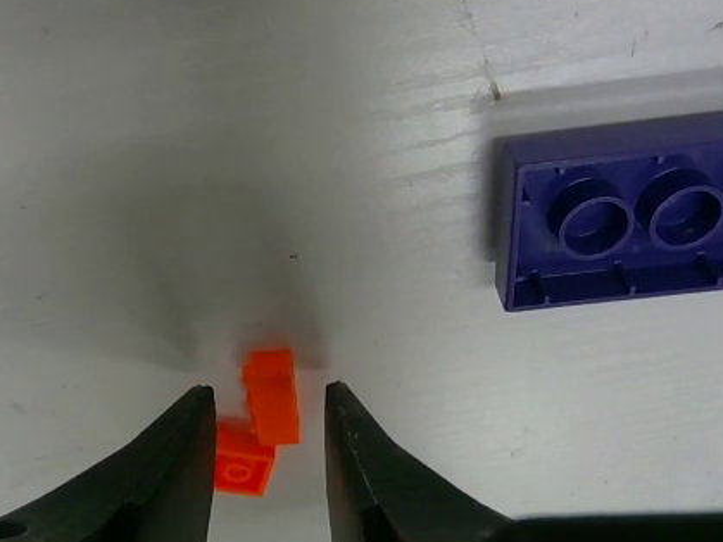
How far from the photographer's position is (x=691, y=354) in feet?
0.523

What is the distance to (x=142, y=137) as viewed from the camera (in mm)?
117

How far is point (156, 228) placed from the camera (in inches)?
5.03

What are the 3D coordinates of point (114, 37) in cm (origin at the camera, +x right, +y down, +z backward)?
(-3.9, -3.7, -10.7)

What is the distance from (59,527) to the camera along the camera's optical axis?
0.071 meters

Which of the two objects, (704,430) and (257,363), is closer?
(257,363)

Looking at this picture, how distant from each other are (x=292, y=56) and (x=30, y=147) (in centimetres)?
4.9

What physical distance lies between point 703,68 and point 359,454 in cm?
8.5

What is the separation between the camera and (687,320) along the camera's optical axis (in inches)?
6.03

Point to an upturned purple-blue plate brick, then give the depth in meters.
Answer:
(678, 220), 0.129 meters

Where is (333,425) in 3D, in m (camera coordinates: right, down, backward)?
(-0.005, 0.027, -0.120)

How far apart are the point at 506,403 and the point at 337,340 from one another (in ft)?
0.149

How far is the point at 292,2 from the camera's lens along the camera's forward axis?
10.7 cm

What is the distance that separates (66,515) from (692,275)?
0.116 m

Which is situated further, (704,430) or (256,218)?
(704,430)

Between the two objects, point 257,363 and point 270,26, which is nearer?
point 270,26

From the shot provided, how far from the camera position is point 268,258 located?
0.440 feet

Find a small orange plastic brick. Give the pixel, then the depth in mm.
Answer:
(261, 430), 153 mm

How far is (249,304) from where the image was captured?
140 mm
